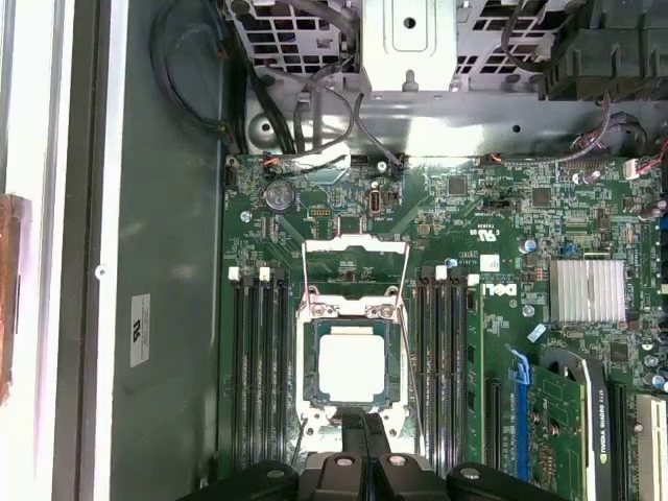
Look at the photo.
Question: how wide the heatsink at pixel 588,289 is, in centimeters? Return JSON.
Answer: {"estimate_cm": 4.6}

Question: How far back from the lens is the green circuit board at pixel 470,216, in centimeters? Return JSON.
Answer: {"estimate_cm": 28.4}

Question: Where along the depth axis is the white sticker at pixel 140,328, counting from the camera, in centimeters? Return JSON.
Answer: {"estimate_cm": 17.8}

